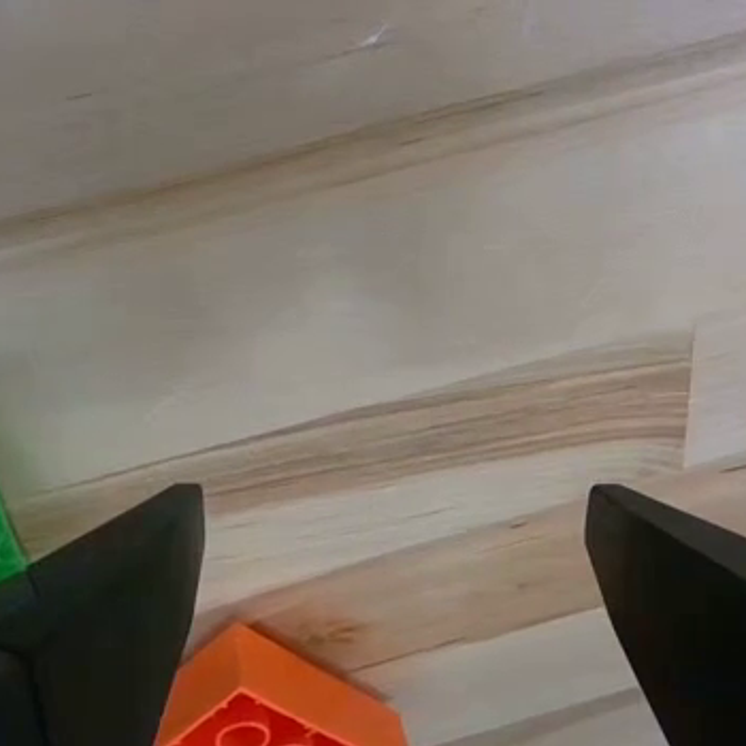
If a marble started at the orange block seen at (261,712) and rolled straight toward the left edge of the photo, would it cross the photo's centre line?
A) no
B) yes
A
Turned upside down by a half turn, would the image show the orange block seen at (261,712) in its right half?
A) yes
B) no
A
